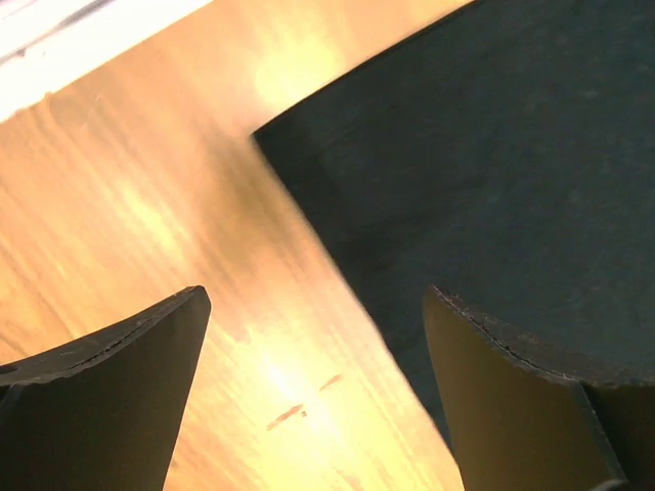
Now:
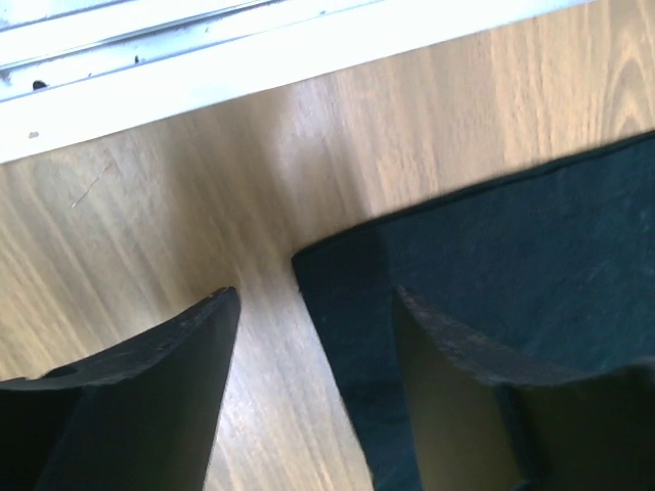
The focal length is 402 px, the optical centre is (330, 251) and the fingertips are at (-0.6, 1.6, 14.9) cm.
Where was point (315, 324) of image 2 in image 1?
[291, 192]
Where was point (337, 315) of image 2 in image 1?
[306, 183]
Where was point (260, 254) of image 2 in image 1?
[230, 140]
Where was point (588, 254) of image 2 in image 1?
[520, 86]
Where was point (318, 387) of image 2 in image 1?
[309, 252]
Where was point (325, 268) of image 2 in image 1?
[285, 141]
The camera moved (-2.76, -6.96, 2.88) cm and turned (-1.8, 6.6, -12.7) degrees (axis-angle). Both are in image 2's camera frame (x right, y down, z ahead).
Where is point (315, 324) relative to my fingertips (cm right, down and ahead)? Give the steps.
In image 1: (291, 192)
Lens distortion: small
Corrected for the turn = (291, 192) rotated by (1.8, -6.6, 12.7) degrees = (259, 166)
Shift in y = 166 - 324 = -158 px
Pixels from centre = 166 - 251 = -85 px
Depth = (focal length * move down - pixels from centre * move ahead) / shift = (402 * (-6.96) - (-85) * 2.88) / (-158) = (-2797.92 - (-244.8)) / (-158) = -2553.12 / (-158) = 16.2 cm
Right of the camera = (x - centre x) * depth / focal length = (315 - 330) * 16.2 / 402 = -0.6 cm
Down from the camera = (y - centre y) * depth / focal length = (324 - 251) * 16.2 / 402 = 2.9 cm
From the fingertips = (right, down, depth) - fingertips = (-0.6, 2.9, 16.2) - (-0.6, 1.6, 14.9) = (0.0, 1.3, 1.3) cm
Is that point where the fingertips would close? no
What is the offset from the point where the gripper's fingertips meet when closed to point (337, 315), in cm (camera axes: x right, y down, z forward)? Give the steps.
In image 1: (306, 183)
Lens distortion: small
Corrected for the turn = (306, 183) rotated by (1.8, -6.6, 12.7) degrees = (276, 160)
Shift in y = 160 - 315 = -155 px
Pixels from centre = 160 - 251 = -91 px
Depth = (focal length * move down - pixels from centre * move ahead) / shift = (402 * (-6.96) - (-91) * 2.88) / (-155) = (-2797.92 - (-262.08)) / (-155) = -2535.84 / (-155) = 16.4 cm
Right of the camera = (x - centre x) * depth / focal length = (337 - 330) * 16.4 / 402 = 0.3 cm
Down from the camera = (y - centre y) * depth / focal length = (315 - 251) * 16.4 / 402 = 2.6 cm
From the fingertips = (right, down, depth) - fingertips = (0.3, 2.6, 16.4) - (-0.6, 1.6, 14.9) = (0.9, 1.0, 1.5) cm
Is that point where the fingertips would close? maybe
